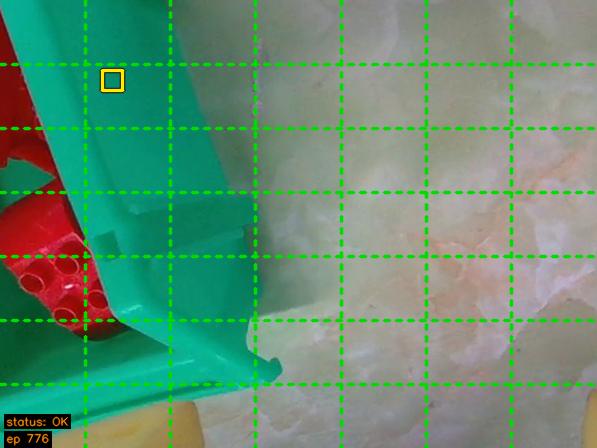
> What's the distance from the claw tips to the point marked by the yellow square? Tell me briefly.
11.8 cm, roughly.
